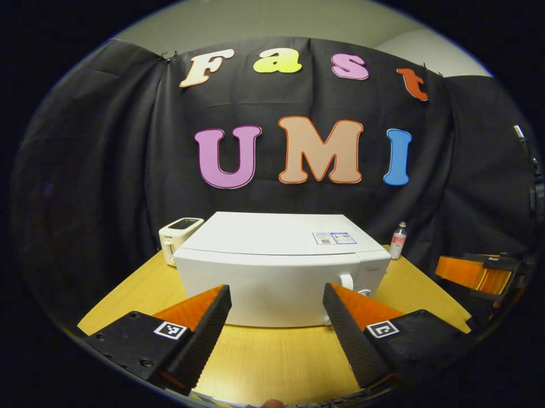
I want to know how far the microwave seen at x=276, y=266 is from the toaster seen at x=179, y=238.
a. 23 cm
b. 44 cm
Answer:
b. 44 cm
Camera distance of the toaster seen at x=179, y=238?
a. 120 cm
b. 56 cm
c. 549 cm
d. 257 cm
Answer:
b. 56 cm
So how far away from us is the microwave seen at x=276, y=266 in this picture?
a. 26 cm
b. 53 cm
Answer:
a. 26 cm
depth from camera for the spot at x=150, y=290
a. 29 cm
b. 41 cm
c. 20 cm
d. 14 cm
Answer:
b. 41 cm
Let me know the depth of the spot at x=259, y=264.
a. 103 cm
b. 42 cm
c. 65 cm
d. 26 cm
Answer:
d. 26 cm
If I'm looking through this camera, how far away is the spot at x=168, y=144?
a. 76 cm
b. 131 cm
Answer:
a. 76 cm
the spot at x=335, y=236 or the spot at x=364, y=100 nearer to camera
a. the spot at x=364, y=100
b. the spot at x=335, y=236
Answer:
b. the spot at x=335, y=236
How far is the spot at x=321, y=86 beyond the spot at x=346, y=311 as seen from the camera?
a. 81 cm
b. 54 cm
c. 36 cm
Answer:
b. 54 cm
